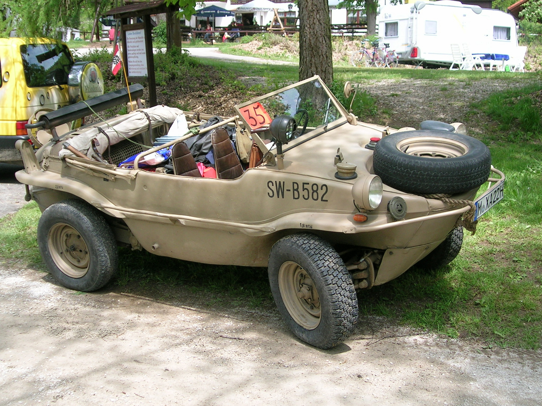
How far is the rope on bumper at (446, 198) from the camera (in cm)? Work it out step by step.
Edges: (429, 193), (474, 234)
Actual span ≈ 38.9 cm
Span in pixels = √((474 - 429)² + (234 - 193)²) = 61 px
Focal length ≈ 530 px
Depth = focal length × actual span / span in pixels = 530 × 38.9 / 61 = 338.0 cm
